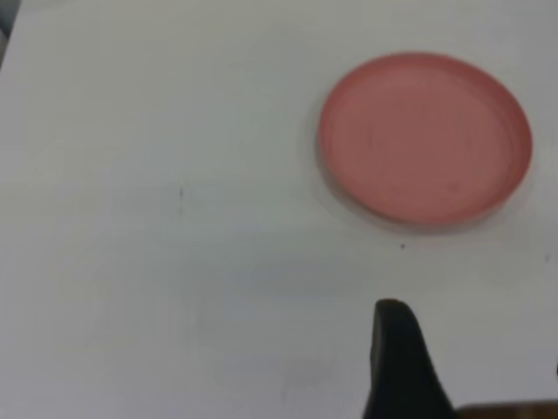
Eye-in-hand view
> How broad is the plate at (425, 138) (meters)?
0.197
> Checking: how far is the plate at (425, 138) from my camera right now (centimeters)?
51.5
